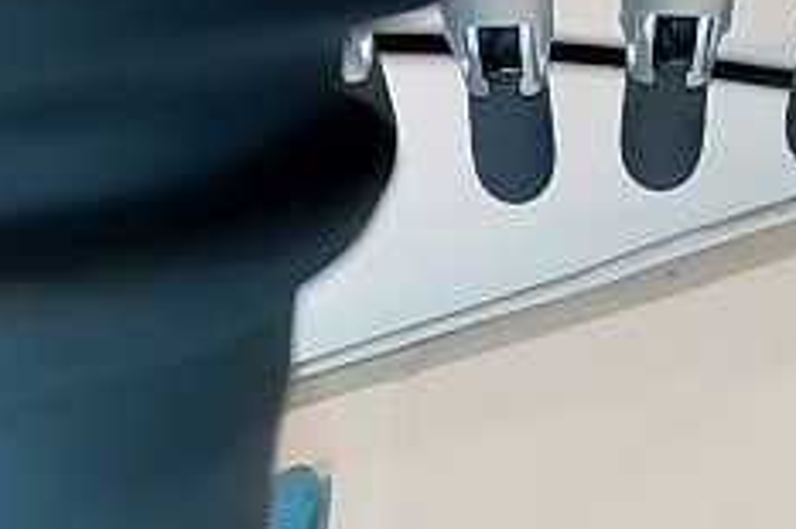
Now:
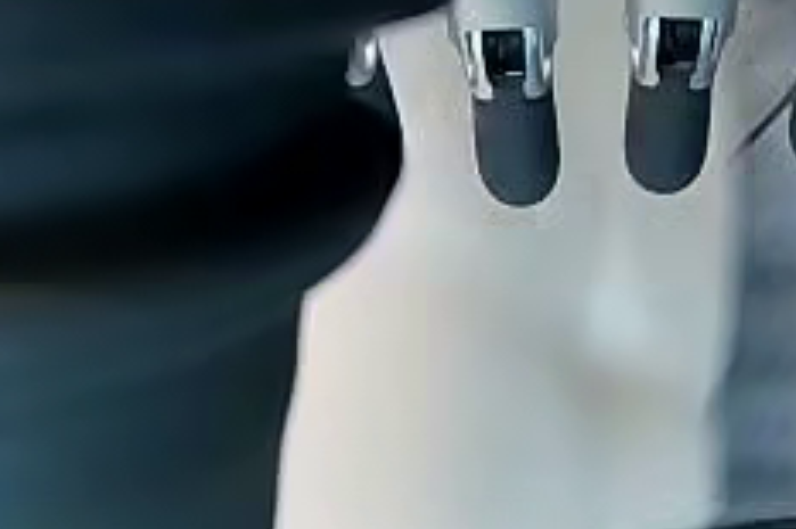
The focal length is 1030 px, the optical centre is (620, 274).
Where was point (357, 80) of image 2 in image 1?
on the gripper
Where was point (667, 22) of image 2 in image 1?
on the gripper
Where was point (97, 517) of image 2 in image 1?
on the gripper
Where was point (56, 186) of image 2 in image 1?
on the gripper
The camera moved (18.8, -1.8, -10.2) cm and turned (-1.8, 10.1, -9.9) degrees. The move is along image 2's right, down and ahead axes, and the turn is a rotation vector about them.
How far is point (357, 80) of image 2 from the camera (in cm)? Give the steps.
Match in image 1: it moves with the camera, so can't triangulate
Depth ≈ 6.6 cm
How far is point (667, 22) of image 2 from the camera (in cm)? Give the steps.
Match in image 1: it moves with the camera, so can't triangulate
Depth ≈ 16.1 cm
